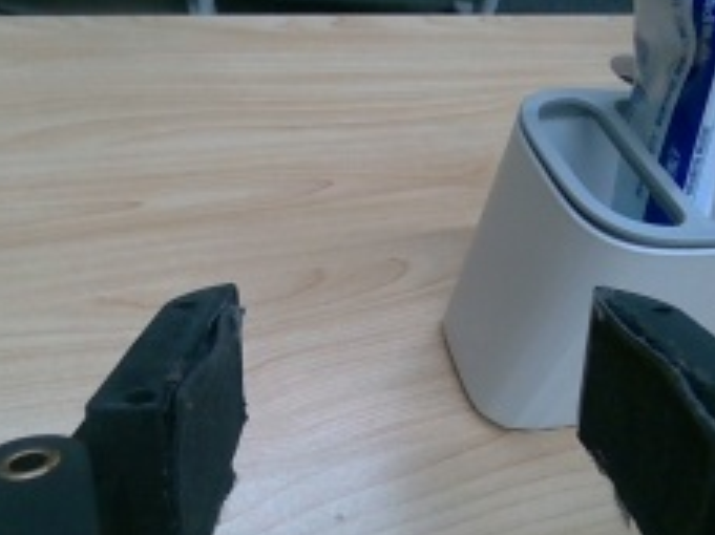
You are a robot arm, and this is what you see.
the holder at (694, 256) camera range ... 0.20m
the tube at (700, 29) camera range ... 0.20m
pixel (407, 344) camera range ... 0.30m
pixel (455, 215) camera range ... 0.36m
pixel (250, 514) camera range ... 0.23m
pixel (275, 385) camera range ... 0.27m
